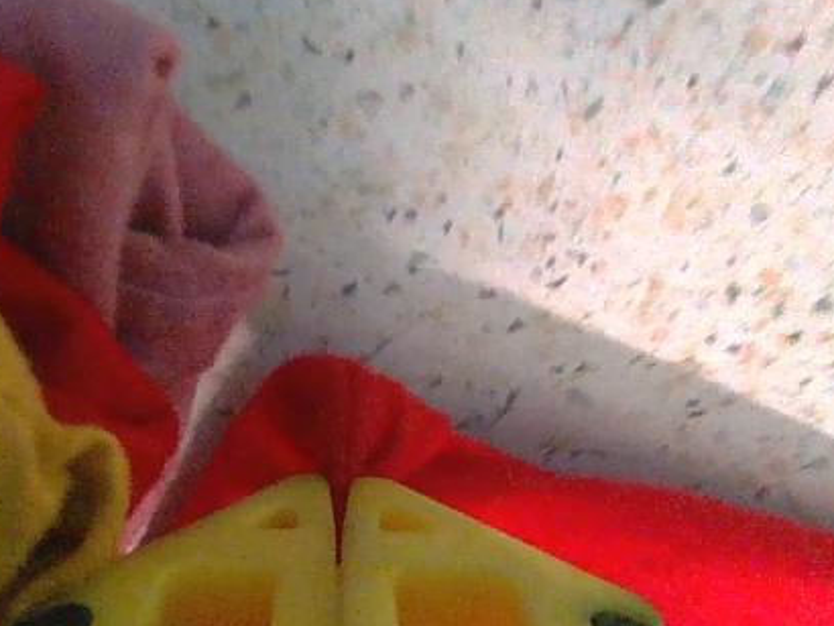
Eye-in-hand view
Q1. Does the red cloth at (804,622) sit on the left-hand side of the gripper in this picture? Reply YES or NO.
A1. NO

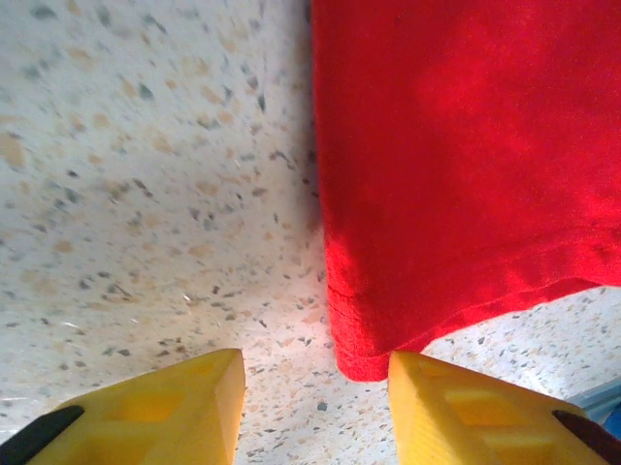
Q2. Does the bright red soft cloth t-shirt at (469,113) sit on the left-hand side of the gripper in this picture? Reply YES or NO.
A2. NO

